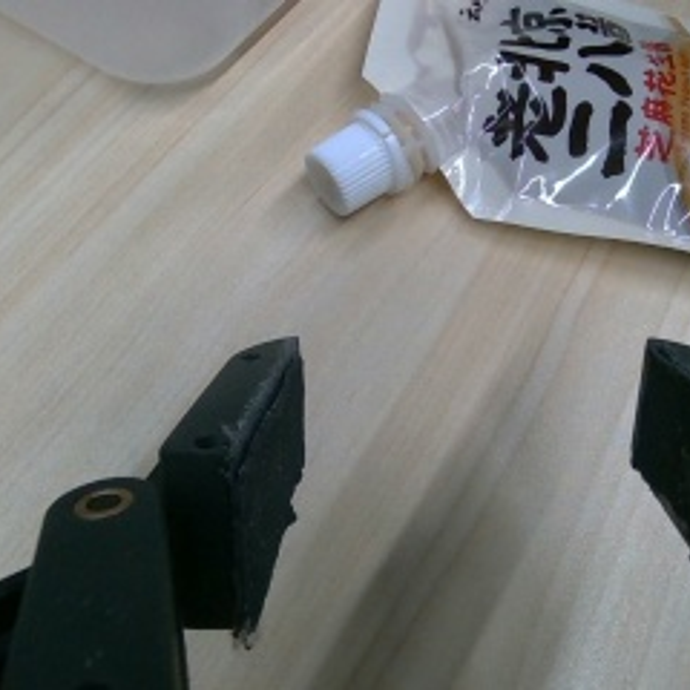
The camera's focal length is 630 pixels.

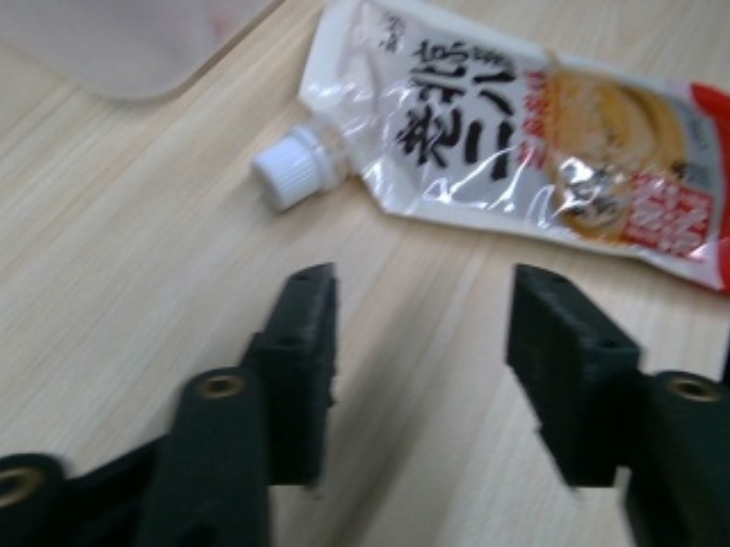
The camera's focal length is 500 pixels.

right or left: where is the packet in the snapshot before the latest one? right
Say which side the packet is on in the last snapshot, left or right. right
